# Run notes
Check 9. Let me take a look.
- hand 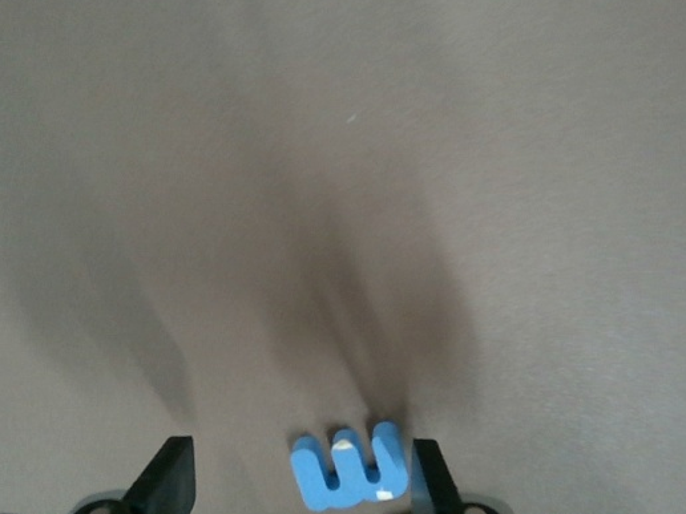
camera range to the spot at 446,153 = 14.8 centimeters.
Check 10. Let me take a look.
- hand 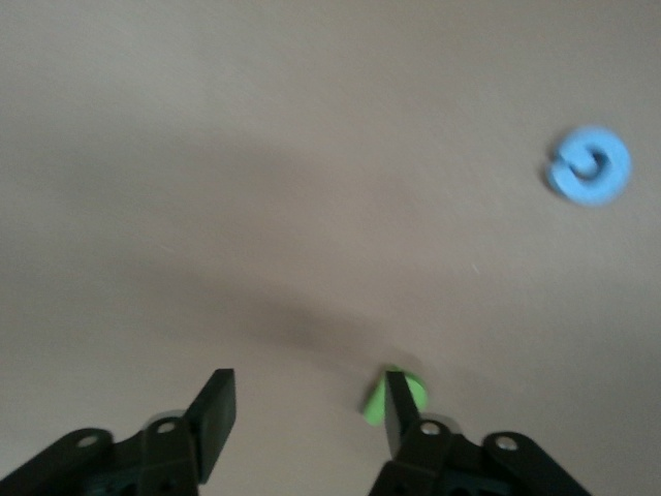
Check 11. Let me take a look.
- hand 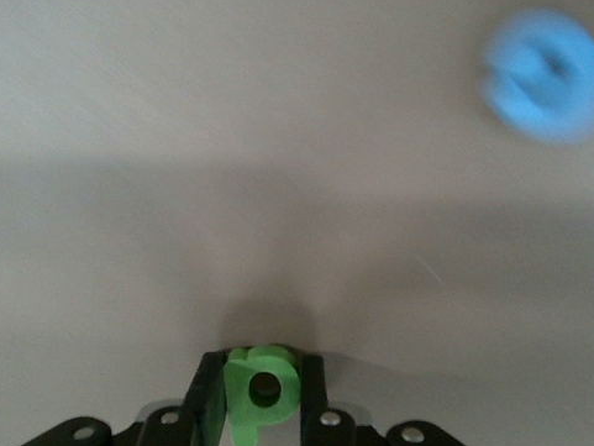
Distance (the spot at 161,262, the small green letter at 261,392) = 5.3 centimeters.
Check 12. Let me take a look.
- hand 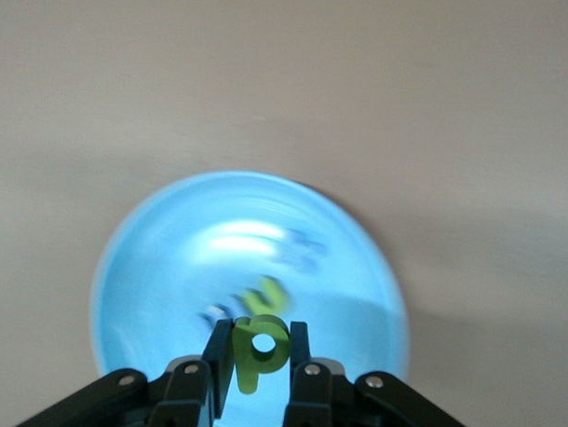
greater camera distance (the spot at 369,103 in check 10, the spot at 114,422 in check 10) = The spot at 114,422 in check 10.
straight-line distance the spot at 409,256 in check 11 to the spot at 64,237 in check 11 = 11.2 centimeters.
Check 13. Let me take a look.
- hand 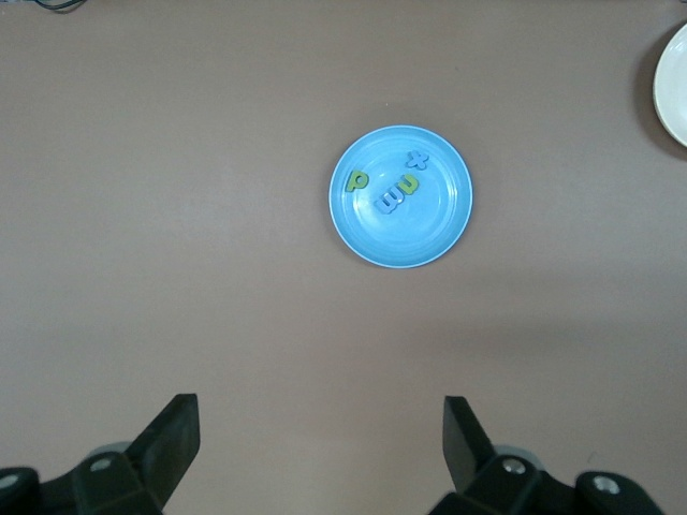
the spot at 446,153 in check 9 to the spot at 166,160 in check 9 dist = 8.4 centimeters.
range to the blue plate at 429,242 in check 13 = 60.2 centimeters.
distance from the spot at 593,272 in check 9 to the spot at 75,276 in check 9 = 16.3 centimeters.
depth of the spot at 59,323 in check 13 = 65.8 centimeters.
